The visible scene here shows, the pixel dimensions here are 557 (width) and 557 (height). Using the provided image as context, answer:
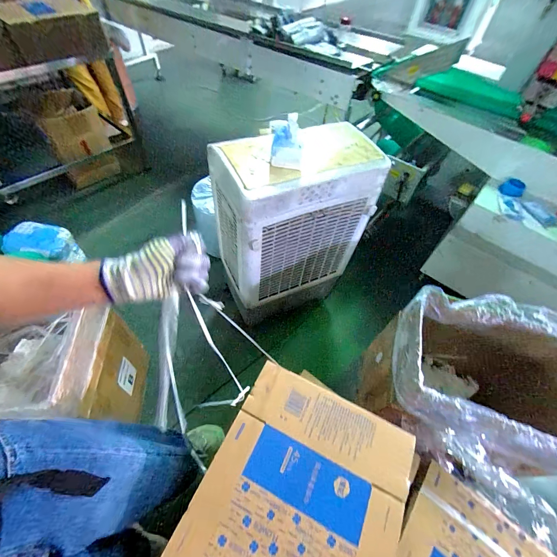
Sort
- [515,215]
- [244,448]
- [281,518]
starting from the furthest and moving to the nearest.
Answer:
1. [515,215]
2. [244,448]
3. [281,518]

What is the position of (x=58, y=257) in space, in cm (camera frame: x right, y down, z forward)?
(-133.7, -12.6, 173.3)

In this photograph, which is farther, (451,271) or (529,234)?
(451,271)

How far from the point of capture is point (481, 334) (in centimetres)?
120.5

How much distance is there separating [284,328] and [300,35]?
1908mm

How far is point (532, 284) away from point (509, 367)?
0.510 meters

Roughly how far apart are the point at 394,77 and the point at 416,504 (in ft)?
6.212

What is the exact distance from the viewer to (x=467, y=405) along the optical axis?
29.70 inches

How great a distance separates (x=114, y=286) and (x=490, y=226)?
1.530 meters

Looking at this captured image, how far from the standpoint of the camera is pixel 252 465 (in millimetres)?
610

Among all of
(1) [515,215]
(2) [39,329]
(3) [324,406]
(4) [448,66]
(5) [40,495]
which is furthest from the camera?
(4) [448,66]

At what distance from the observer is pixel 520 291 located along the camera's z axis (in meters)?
1.470

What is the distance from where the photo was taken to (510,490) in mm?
717

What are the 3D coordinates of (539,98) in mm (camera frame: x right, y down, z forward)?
(1165, -803, 1270)

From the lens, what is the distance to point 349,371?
1.404m

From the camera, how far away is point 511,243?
1316mm

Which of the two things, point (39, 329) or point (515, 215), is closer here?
point (39, 329)

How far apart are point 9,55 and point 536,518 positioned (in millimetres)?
3437

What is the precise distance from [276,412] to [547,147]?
5.695 ft

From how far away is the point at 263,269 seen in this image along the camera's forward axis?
1.121 m

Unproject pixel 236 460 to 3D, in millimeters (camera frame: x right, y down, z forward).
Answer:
(-90, 391, 613)

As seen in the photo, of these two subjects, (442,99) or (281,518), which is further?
(442,99)

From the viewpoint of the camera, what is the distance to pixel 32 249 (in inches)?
63.06
